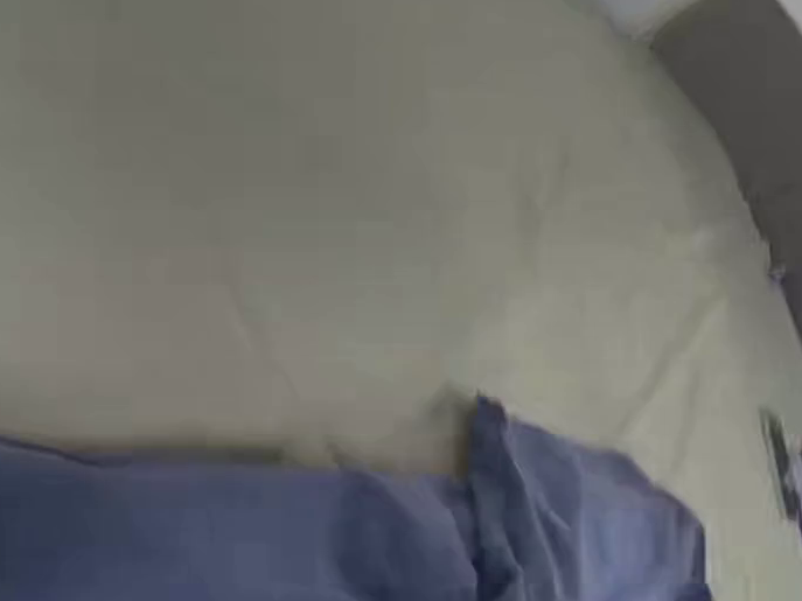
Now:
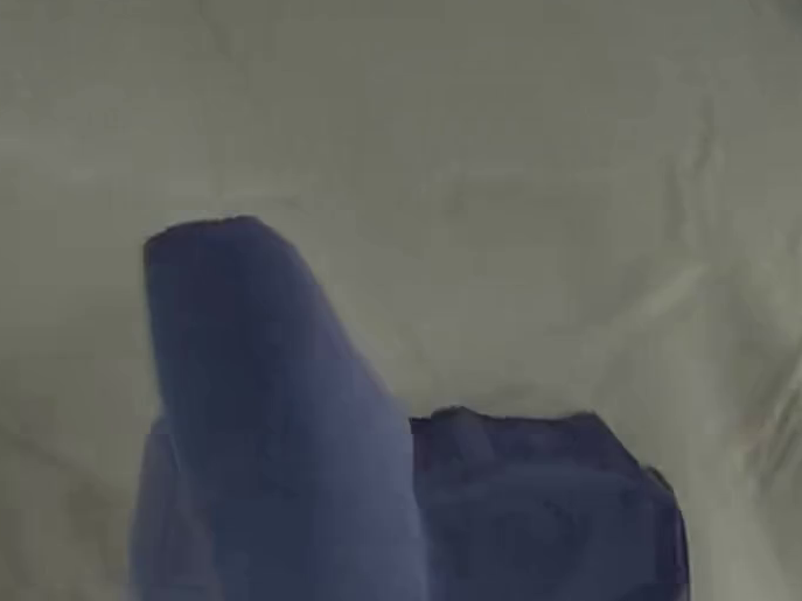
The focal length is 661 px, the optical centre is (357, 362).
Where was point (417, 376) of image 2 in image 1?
[257, 369]
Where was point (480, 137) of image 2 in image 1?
[361, 108]
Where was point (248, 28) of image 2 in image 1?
out of view
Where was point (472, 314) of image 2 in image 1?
[335, 302]
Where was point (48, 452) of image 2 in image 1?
out of view
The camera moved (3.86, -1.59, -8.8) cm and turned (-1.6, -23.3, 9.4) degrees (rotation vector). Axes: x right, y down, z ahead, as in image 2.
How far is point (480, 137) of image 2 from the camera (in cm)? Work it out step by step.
Same point in image 1: (361, 108)
Lens distortion: too large to triangulate
Estimated depth ≈ 42.7 cm
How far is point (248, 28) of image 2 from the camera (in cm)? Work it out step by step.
Same point in image 1: out of view, so can't triangulate
Estimated depth ≈ 41.5 cm
